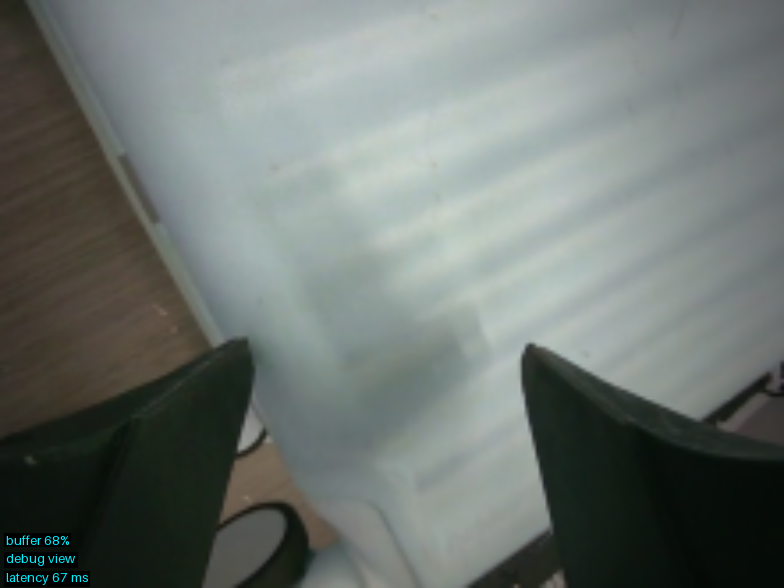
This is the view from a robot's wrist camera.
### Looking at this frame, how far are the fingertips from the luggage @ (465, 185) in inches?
2.4

